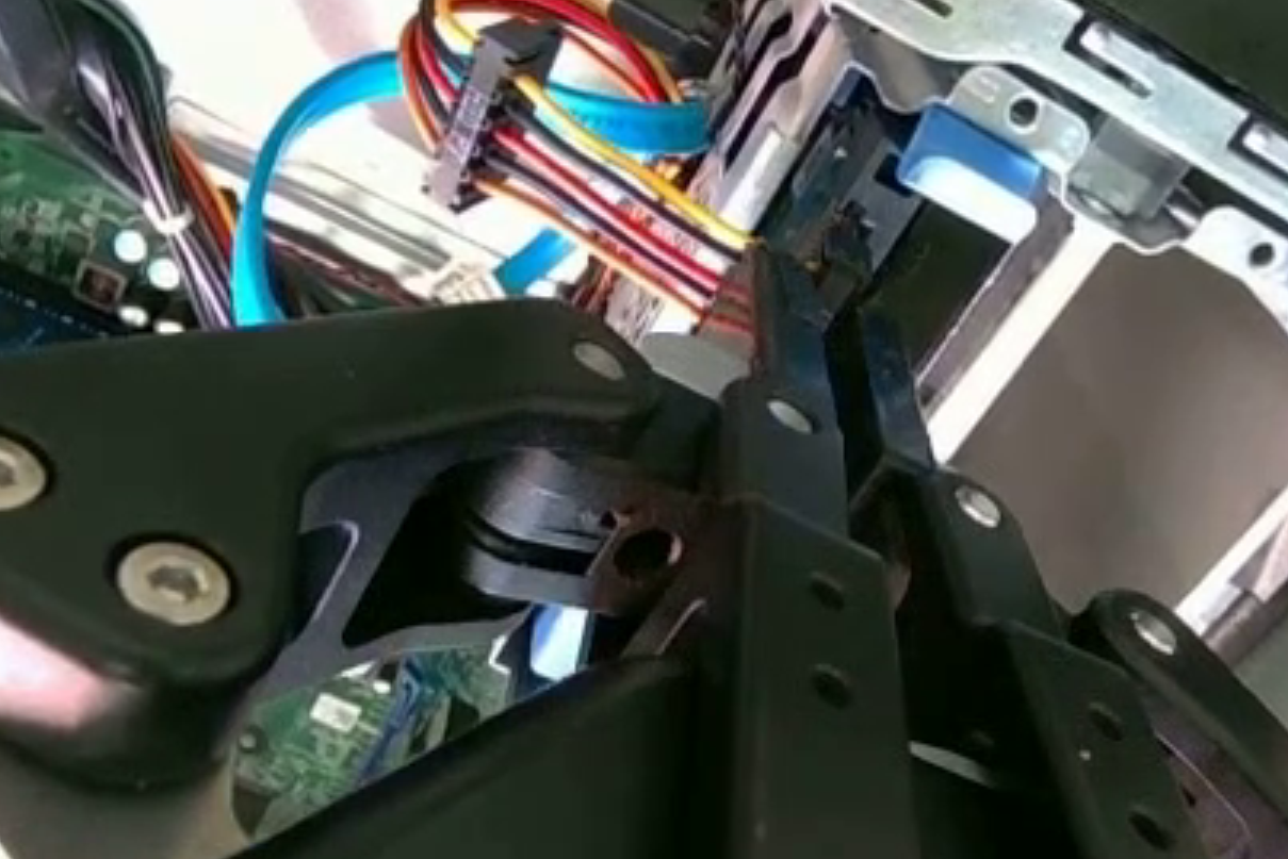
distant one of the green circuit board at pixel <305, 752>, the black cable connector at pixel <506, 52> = The green circuit board.
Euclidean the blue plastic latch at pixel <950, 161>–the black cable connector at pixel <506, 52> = 55 millimeters.
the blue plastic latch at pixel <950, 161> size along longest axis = 17 millimeters.
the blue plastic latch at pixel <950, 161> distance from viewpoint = 146 millimeters.
